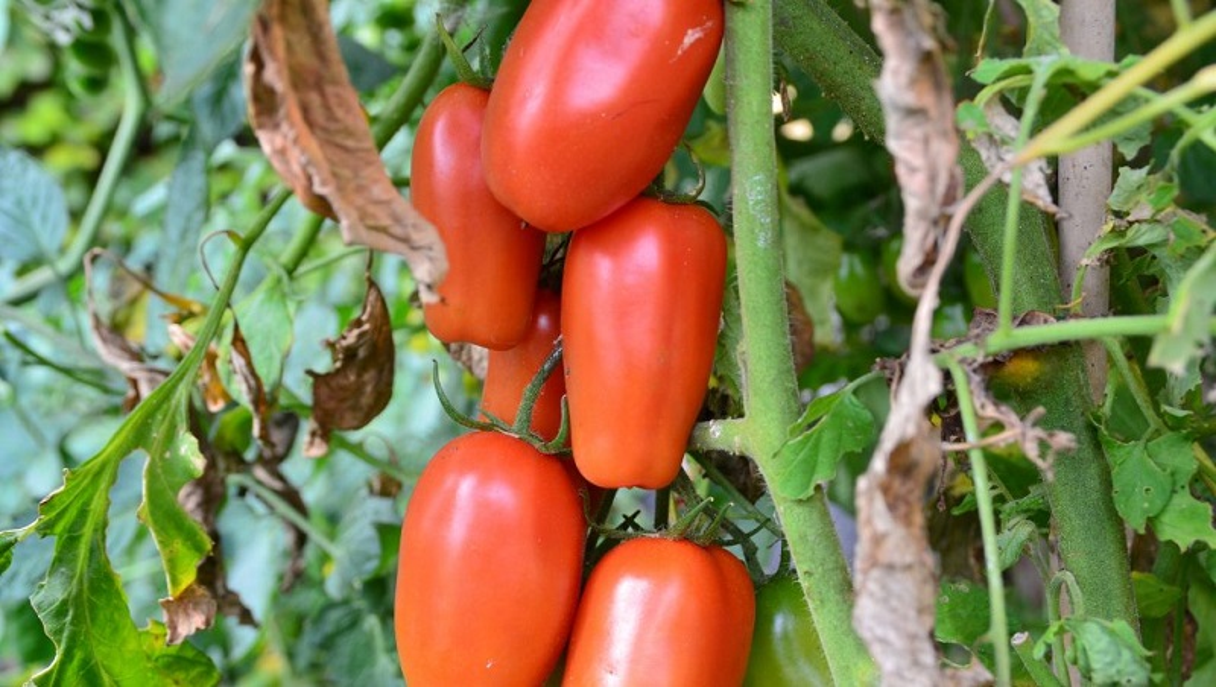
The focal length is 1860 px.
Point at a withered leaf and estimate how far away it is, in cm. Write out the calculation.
Location: (354, 374)
Opposite edges: (321, 455), (383, 297)
Size in the image = √((383 - 321)² + (455 - 297)²) = 170 px
True size ≈ 5.4 cm
Depth = focal length · true size / size in the image = 1860 · 5.4 / 170 = 59.1 cm
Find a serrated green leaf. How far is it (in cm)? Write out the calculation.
Location: (164, 500)
Opposite edges: (167, 409), (180, 593)
Size in the image = √((180 - 167)² + (593 - 409)²) = 184 px
True size ≈ 5.4 cm
Depth = focal length · true size / size in the image = 1860 · 5.4 / 184 = 54.6 cm
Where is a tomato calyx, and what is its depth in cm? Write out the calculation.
Location: (520, 415)
Opposite edges: (440, 402), (569, 415)
Size in the image = √((569 - 440)² + (415 - 402)²) = 130 px
True size ≈ 3.5 cm
Depth = focal length · true size / size in the image = 1860 · 3.5 / 130 = 50.1 cm
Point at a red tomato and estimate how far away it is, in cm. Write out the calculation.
Location: (640, 338)
Opposite edges: (619, 487), (658, 201)
Size in the image = √((658 - 619)² + (487 - 201)²) = 289 px
True size ≈ 7.5 cm
Depth = focal length · true size / size in the image = 1860 · 7.5 / 289 = 48.3 cm
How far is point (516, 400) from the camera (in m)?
0.524
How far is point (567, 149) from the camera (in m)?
0.465
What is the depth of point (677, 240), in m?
0.481
